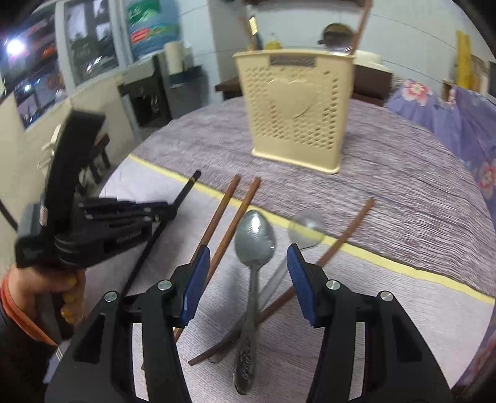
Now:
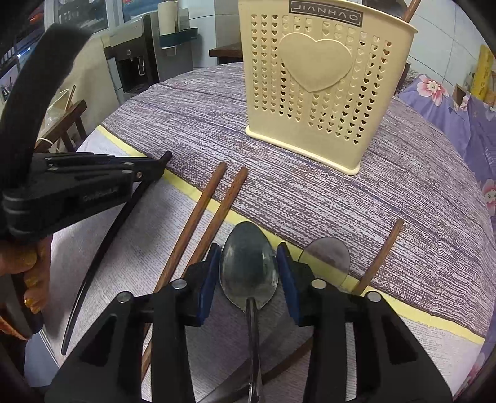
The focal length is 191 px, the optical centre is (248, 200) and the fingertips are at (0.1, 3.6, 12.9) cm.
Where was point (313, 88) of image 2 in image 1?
[293, 115]
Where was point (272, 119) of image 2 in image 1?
[269, 141]
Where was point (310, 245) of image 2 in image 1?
[296, 217]
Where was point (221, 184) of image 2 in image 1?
[237, 189]
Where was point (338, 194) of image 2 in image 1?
[322, 187]
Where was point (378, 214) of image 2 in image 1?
[355, 198]
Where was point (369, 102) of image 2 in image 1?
[331, 118]
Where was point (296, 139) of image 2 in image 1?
[288, 153]
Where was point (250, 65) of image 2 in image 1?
[250, 105]
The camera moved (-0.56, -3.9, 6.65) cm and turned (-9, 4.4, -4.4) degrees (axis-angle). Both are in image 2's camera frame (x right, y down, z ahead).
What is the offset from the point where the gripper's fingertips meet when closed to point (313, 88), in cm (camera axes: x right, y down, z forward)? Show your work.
Match in image 1: (293, 115)
Lens distortion: too large to triangulate
Estimated depth ≈ 12.8 cm
Right of the camera ≈ 5.2 cm
Down from the camera ≈ -8.9 cm
Offset = (right, down, depth) - fingertips = (5.2, -8.9, 12.8) - (0.1, 3.6, 12.9) = (5.1, -12.5, -0.1) cm
Would the fingertips close on that exact spot? no
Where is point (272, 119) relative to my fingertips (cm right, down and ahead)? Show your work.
Match in image 1: (269, 141)
Lens distortion: small
With the camera's turn undone = (269, 141) rotated by (9, -4.4, 4.4) degrees = (261, 108)
Parallax in x = 261 - 272 = -11 px
Pixels from centre = 261 - 248 = 13 px
Depth = (focal length * move right - pixels from centre * move ahead) / parallax = (191 * (-0.56) - 13 * 6.65) / (-11) = (-106.96 - 86.45) / (-11) = -193.41 / (-11) = 17.6 cm
Right of the camera ≈ 2.3 cm
Down from the camera ≈ -8.0 cm
Offset = (right, down, depth) - fingertips = (2.3, -8.0, 17.6) - (0.1, 3.6, 12.9) = (2.2, -11.6, 4.7) cm
Would the fingertips close on that exact spot? no
